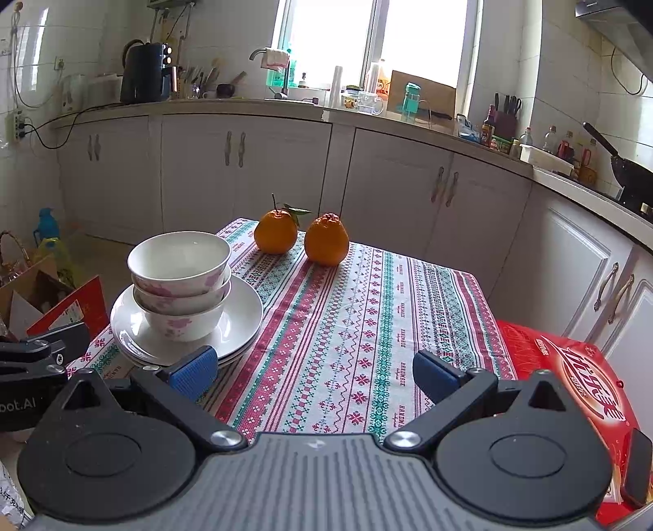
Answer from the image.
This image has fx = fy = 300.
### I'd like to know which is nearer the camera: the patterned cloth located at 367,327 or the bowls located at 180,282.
the bowls

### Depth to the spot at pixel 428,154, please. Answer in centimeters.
101.8 cm

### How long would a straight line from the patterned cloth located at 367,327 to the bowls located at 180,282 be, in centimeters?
26.9 cm

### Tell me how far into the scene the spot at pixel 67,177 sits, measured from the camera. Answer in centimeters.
126.8 cm

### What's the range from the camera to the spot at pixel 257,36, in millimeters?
1243 mm

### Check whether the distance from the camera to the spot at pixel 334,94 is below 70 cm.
no

